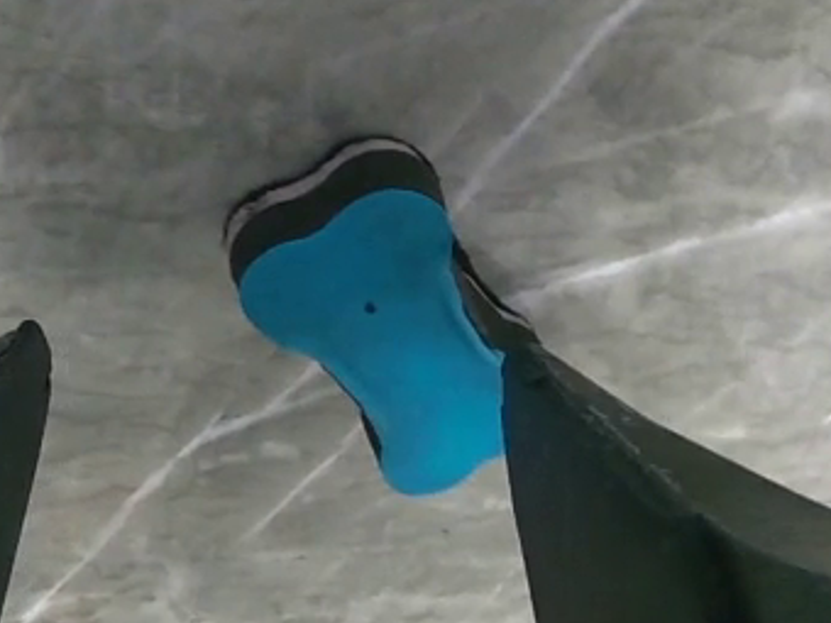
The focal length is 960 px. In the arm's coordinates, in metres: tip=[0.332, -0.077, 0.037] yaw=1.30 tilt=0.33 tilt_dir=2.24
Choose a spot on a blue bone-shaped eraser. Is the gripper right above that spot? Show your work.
Blue bone-shaped eraser: at (377, 326)
Going straight down, the gripper lands at: (265, 325)
Error right in the image ≈ 0.019 m
Error up in the image ≈ -0.003 m
Image right, in the arm's axes = (cos(yaw), sin(yaw)) = (cos(1.30), sin(1.30)) = (0.267, 0.964)
Image up, in the arm's axes = (-sin(yaw), cos(yaw)) = (-0.964, 0.267)
Move = error right × image right + error up × image up = 0.019 × (0.267, 0.964) + (-0.003) × (-0.964, 0.267) = (0.008, 0.018) m
Goal = tip + move = (0.332, -0.077) + (0.008, 0.018) = (0.340, -0.059) m
Length of the move = √(0.008² + 0.018²) = 0.01970 m
Lined up (within 0.02 m)? 0.01970 < 0.02, so yes
